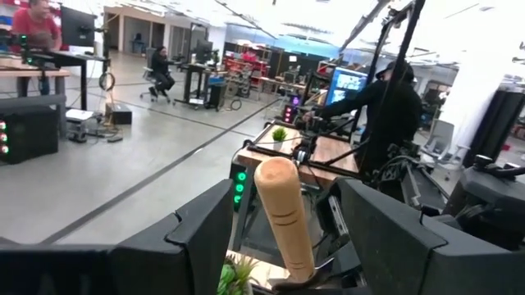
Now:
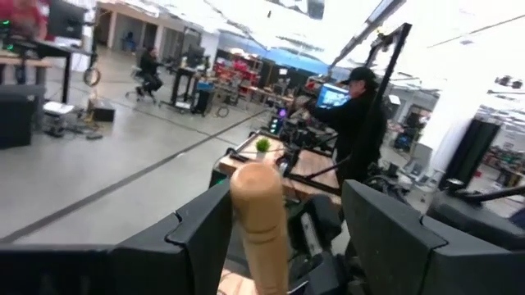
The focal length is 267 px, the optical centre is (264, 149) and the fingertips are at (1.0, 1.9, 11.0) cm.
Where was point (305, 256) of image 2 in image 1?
[334, 235]
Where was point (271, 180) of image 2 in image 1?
[288, 173]
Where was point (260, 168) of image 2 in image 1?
[278, 163]
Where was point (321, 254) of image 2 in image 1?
[348, 234]
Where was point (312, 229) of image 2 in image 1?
[338, 210]
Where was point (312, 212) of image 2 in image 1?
[338, 195]
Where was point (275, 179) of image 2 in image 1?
[291, 172]
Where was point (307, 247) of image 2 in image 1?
[336, 226]
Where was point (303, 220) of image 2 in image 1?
[331, 203]
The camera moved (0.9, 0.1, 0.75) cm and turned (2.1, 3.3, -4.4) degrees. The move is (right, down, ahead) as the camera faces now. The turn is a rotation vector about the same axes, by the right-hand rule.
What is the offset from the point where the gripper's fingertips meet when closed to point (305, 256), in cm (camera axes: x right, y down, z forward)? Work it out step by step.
Match in image 1: (334, 235)
Lens distortion: small
Without the rotation = (334, 235) rotated by (-2.1, -3.3, 4.4) degrees = (311, 249)
Disparity in y = 249 − 256 = -7 px, too small to triangulate
Estimated depth ≈ 26.9 cm
Right of the camera = (x − centre x) × depth ÷ focal length = (305 − 264) × 26.9 ÷ 267 = 4.1 cm
Down from the camera = (y − centre y) × depth ÷ focal length = (256 − 149) × 26.9 ÷ 267 = 10.8 cm
From the fingertips = (right, down, depth) − fingertips = (4.1, 10.8, 26.9) − (1.0, 1.9, 11.0) = (3.1, 8.9, 15.9) cm
Between the fingers? no
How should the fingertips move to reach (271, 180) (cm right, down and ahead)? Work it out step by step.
Match in image 1: (288, 173)
Lens distortion: small
Without the rotation = (288, 173) rotated by (-2.1, -3.3, 4.4) degrees = (270, 184)
Disparity in y = 184 − 180 = 4 px, too small to triangulate
Estimated depth ≈ 9.2 cm
Right of the camera = (x − centre x) × depth ÷ focal length = (271 − 264) × 9.2 ÷ 267 = 0.2 cm
Down from the camera = (y − centre y) × depth ÷ focal length = (180 − 149) × 9.2 ÷ 267 = 1.1 cm
From the fingertips = (right, down, depth) − fingertips = (0.2, 1.1, 9.2) − (1.0, 1.9, 11.0) = (-0.8, -0.8, -1.8) cm
Between the fingers? maybe
